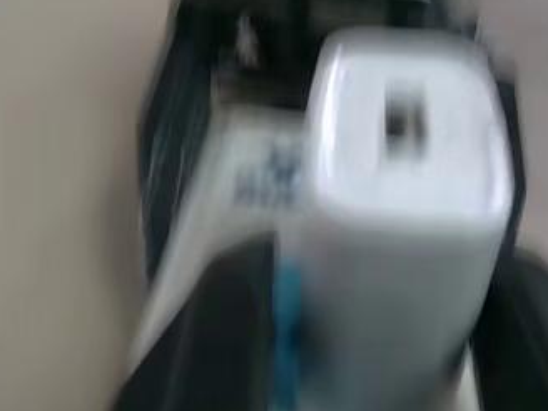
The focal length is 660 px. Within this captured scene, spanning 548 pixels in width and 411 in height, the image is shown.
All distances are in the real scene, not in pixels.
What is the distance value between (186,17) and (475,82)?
9.6 cm

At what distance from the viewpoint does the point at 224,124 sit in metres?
0.152

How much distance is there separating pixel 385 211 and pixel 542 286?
0.024 meters

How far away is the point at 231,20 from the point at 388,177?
104 millimetres

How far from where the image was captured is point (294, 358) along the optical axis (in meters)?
0.086

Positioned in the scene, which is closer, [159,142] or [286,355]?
[286,355]

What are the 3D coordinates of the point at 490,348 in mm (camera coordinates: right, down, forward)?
(27, 18, 81)

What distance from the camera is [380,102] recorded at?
0.261ft

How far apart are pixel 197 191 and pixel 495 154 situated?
0.248 ft

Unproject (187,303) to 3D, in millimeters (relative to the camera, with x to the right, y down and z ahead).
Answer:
(-10, 11, 78)

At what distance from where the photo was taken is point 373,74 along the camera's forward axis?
3.27 inches

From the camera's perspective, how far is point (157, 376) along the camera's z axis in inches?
2.65

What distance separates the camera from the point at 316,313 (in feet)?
0.257

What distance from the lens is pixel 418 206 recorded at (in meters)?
0.069

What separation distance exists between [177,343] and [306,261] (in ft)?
0.058

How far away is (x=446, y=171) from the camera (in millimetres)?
72

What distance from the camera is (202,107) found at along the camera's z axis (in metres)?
0.158

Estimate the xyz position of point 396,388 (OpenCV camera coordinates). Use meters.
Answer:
(0.015, 0.023, 0.081)

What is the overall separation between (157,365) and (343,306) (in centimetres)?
2.1

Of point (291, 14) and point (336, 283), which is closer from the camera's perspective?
point (336, 283)

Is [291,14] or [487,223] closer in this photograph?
[487,223]
